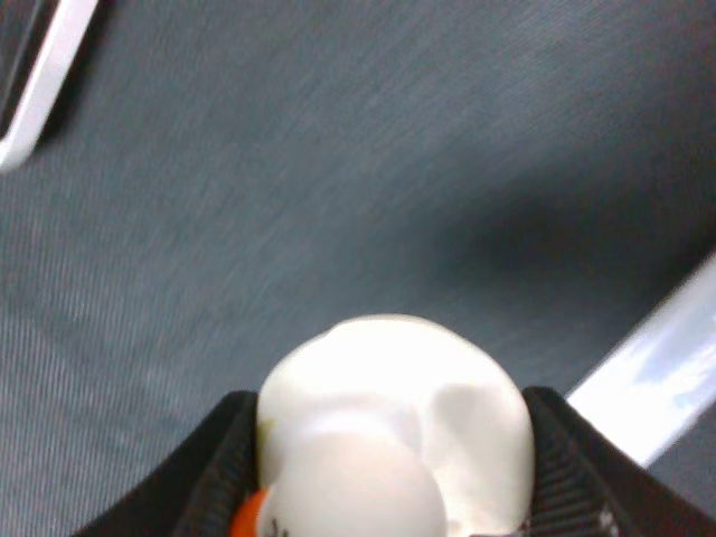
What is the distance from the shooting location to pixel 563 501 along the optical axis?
99 mm

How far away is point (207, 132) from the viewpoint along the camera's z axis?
0.718 ft

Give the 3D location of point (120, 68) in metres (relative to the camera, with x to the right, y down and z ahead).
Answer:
(-0.075, -0.063, 0.212)

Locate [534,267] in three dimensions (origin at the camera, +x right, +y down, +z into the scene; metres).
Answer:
(0.059, -0.002, 0.235)

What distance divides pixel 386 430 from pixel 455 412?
1.2cm

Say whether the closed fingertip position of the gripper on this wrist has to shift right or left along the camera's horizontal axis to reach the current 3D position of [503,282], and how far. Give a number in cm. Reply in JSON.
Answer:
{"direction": "right", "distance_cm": 4.5}

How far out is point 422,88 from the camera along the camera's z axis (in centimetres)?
21.6

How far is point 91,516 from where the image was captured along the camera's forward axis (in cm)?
26.0

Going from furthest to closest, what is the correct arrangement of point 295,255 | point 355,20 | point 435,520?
1. point 295,255
2. point 355,20
3. point 435,520

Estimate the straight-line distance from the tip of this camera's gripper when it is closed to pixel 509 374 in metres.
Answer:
0.133

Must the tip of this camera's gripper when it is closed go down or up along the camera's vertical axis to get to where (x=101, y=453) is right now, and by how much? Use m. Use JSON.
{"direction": "down", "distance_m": 0.037}

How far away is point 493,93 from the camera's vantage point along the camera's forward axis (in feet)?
0.713

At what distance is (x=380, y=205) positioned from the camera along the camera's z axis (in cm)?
22.7

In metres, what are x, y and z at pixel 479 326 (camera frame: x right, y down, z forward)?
(0.041, 0.019, 0.241)

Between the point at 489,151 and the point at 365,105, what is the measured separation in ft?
0.142

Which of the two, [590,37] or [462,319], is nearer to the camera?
[590,37]

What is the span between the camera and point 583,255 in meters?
0.235

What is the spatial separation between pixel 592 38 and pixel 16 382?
0.745 feet

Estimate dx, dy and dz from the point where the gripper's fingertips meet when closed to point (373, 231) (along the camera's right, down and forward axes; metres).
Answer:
(0.000, -0.044, 0.106)

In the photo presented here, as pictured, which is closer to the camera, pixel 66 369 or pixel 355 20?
pixel 355 20

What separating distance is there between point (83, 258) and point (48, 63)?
0.214 ft

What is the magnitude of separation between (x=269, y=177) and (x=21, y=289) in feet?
0.306

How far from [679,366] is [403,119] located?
5.16 inches

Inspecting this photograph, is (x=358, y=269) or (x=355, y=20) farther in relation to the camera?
(x=358, y=269)

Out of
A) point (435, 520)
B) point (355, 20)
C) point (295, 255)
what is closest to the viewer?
point (435, 520)

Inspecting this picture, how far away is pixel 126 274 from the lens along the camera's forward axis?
0.232 meters

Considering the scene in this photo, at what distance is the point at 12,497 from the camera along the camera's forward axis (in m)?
0.257
